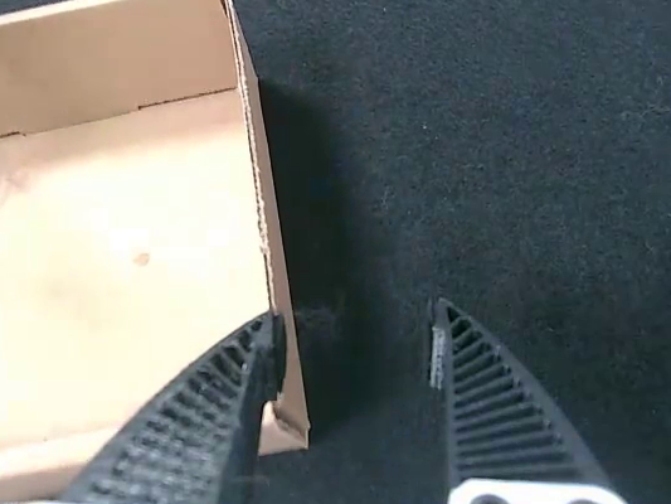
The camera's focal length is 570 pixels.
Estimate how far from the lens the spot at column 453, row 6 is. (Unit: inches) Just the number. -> 9.6
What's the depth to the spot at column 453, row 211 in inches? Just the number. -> 8.0
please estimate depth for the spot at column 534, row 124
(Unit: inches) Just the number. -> 8.5
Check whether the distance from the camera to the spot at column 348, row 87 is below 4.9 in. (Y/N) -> N
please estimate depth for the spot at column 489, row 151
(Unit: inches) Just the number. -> 8.4
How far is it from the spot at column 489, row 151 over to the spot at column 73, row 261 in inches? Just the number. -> 6.1
